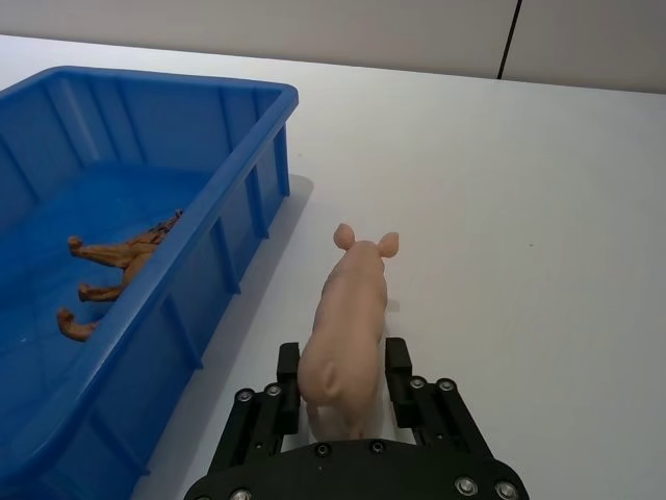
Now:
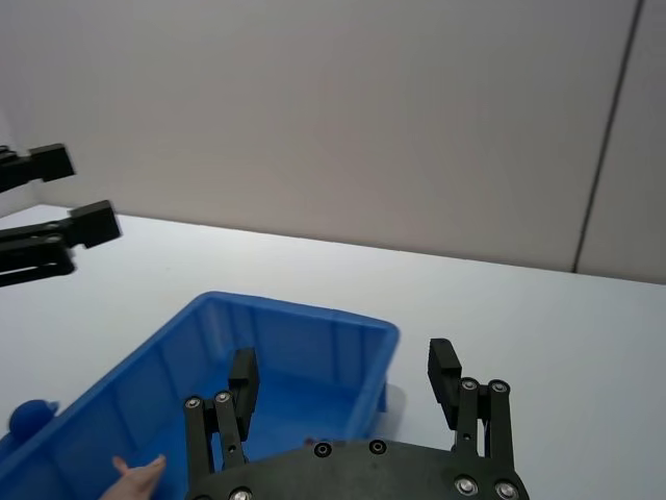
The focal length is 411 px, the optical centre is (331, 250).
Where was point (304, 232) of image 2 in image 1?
[204, 47]
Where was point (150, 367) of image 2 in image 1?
out of view
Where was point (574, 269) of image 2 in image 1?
[500, 75]
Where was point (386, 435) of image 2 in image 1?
[288, 217]
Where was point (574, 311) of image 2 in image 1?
[495, 110]
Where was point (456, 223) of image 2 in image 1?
[377, 24]
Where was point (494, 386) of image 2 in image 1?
on the gripper
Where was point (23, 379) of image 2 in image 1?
out of view
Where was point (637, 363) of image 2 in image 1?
[550, 148]
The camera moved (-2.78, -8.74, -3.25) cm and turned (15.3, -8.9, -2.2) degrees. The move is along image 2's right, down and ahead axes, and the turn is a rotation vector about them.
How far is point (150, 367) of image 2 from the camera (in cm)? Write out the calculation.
In image 1: out of view, so can't triangulate
Depth ~ 30.1 cm
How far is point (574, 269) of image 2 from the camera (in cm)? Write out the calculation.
In image 1: (500, 75)
Lens distortion: small
With the camera's turn undone = (500, 75) rotated by (-15.3, 8.9, 2.2) degrees = (569, 193)
Parallax in y = 193 - 269 = -76 px
Pixels from centre = 193 - 250 = -57 px
Depth = (focal length * move down - pixels from centre * move ahead) / parallax = (411 * (-8.74) - (-57) * (-3.25)) / (-76) = (-3592.14 - 185.25) / (-76) = -3777.39 / (-76) = 49.7 cm
